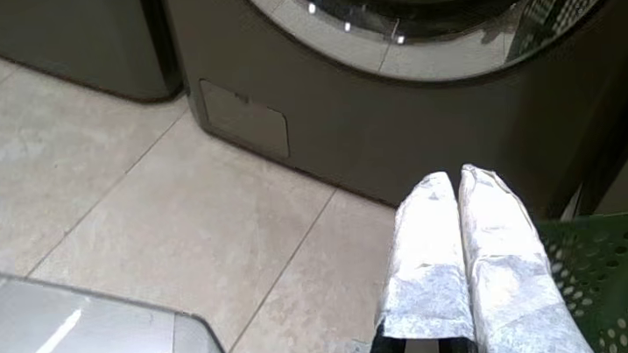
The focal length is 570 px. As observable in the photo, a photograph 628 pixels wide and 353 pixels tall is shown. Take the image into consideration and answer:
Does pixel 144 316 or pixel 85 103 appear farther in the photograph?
pixel 85 103

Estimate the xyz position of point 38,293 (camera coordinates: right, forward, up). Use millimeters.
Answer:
(-279, 631, -122)

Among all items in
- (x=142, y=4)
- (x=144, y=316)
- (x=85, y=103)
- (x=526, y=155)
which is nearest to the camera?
(x=144, y=316)

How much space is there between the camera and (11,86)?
1.187 metres

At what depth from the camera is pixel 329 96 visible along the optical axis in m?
0.853

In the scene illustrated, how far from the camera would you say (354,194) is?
3.305 feet

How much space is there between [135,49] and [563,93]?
723 mm

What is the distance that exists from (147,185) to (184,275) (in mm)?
195

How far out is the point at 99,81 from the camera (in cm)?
114.7

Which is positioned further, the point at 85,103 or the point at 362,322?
the point at 85,103

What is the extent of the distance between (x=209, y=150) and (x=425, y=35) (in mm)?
516

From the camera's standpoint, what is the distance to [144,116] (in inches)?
44.63

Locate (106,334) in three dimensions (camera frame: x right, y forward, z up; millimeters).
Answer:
(-202, 597, -157)

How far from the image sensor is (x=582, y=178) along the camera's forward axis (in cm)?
78.5

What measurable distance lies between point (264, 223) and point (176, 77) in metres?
0.347

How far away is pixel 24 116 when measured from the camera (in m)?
1.138

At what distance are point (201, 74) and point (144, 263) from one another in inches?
12.34

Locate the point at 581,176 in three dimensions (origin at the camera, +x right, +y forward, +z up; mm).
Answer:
(387, 776, 2)

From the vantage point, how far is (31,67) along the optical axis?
1.214 metres

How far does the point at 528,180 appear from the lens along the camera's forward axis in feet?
2.623

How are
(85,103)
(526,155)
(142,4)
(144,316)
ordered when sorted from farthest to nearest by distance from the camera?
(85,103) > (142,4) > (526,155) > (144,316)

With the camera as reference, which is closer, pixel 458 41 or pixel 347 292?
pixel 458 41

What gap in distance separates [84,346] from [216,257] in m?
0.359
